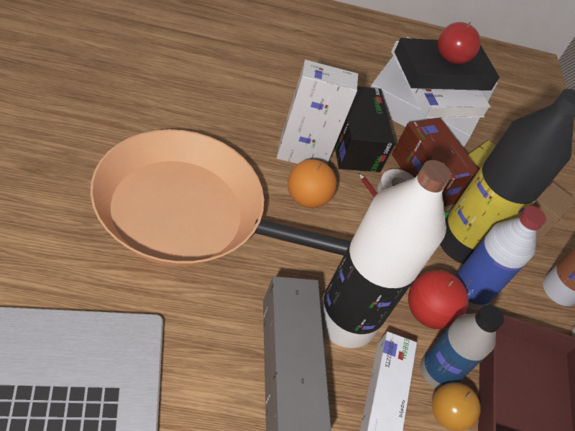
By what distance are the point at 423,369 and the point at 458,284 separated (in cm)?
12.4

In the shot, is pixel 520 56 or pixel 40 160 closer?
pixel 40 160

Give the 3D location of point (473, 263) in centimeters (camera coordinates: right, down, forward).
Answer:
(26.0, 6.7, 91.0)

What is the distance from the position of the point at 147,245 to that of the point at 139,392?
21.4cm

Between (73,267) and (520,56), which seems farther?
(520,56)

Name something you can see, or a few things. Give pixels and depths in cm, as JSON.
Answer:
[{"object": "pan", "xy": [185, 200], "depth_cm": 95.3}, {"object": "box", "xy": [365, 133], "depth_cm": 102.9}]

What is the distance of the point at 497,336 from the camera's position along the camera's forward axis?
932mm

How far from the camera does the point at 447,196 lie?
1044 millimetres

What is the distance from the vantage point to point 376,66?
1.264m

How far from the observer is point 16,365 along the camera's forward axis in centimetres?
74.3

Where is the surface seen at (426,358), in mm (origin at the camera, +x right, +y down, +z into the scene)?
(184, 189, 861)

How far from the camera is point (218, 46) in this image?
119.2cm

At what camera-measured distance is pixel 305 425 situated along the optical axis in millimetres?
720

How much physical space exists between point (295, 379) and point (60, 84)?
0.621 meters

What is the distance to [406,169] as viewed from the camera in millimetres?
1089

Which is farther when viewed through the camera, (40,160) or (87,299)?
(40,160)

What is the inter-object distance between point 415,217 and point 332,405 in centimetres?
28.4

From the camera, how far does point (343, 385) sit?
834mm
